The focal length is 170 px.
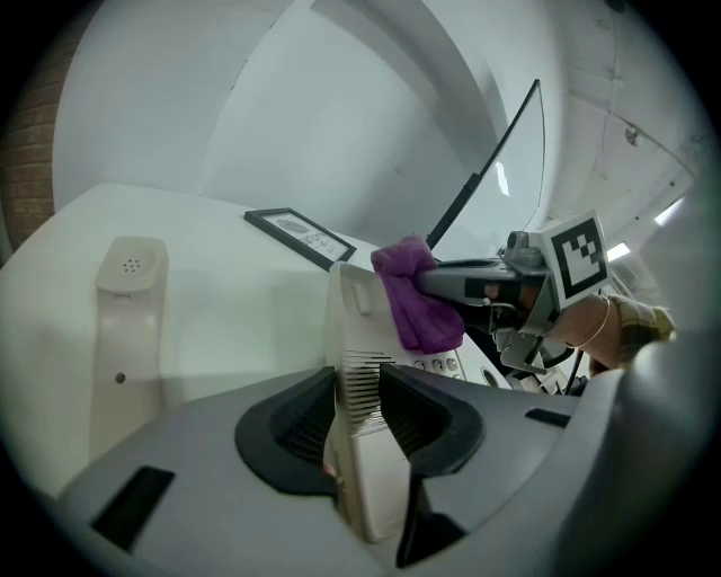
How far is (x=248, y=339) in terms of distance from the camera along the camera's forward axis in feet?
0.418

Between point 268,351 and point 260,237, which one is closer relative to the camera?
point 268,351

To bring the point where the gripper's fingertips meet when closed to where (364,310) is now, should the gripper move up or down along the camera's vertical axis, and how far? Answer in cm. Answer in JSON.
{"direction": "up", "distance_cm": 3.1}

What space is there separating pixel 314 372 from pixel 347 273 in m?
0.092

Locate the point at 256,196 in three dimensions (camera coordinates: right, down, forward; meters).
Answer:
(-0.317, -0.273, 0.452)

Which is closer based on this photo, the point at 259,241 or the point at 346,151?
the point at 259,241

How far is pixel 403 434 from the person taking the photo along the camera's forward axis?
7.8cm

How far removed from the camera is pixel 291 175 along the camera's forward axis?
0.463 m

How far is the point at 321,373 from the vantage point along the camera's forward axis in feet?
0.314

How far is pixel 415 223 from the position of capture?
34.65 inches

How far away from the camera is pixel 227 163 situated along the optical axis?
0.343m

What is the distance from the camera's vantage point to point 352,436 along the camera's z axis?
0.076 m

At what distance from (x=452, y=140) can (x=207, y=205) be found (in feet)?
3.169

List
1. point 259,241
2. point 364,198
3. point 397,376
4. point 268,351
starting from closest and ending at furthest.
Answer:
point 397,376 < point 268,351 < point 259,241 < point 364,198

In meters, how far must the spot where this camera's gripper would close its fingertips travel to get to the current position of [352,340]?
0.019

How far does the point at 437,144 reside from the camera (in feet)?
1.947

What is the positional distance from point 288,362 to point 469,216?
0.739 m

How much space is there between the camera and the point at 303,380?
86 mm

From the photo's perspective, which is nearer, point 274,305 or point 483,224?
point 274,305

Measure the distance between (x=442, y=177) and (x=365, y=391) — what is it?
97.9 centimetres

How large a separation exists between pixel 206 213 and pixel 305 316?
25.8 cm

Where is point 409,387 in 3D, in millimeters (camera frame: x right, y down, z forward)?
(26, 53, 77)

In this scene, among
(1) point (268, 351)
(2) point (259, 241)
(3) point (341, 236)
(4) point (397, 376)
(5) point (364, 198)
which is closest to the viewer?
(4) point (397, 376)

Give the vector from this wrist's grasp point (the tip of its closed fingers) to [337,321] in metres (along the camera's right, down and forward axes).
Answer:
(-0.023, -0.025, 0.014)

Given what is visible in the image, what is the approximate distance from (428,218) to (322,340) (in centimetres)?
95.6

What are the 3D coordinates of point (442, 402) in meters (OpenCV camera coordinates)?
(0.035, 0.050, 0.059)

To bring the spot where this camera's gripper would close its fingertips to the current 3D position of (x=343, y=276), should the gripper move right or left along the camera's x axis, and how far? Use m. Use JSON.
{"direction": "left", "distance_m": 0.022}
